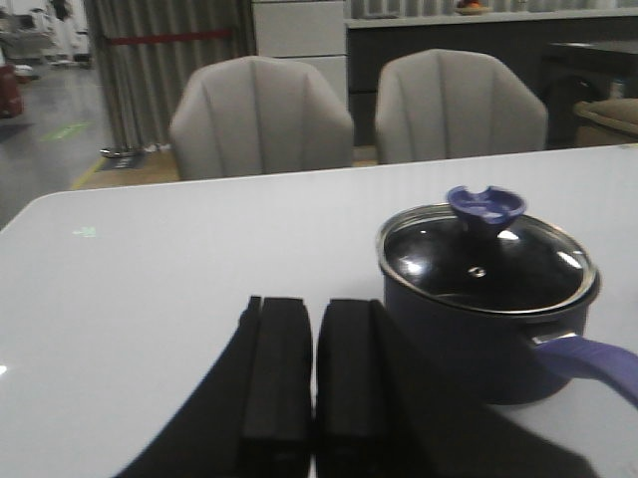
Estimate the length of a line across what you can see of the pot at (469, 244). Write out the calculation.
Real size ≈ 16.4 cm
Edge pixels: (448, 193), (542, 397)
Apparent size = √((542 − 448)² + (397 − 193)²) = 225 px
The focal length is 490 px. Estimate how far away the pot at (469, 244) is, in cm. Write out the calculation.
Depth = focal length × real size ÷ apparent size = 490 × 16.4 ÷ 225 = 35.7 cm
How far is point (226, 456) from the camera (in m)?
0.07
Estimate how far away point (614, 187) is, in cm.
78.9
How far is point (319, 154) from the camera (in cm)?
135.8
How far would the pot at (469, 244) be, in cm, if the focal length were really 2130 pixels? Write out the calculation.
Depth = focal length × real size ÷ apparent size = 2130 × 16.4 ÷ 225 = 155.3 cm
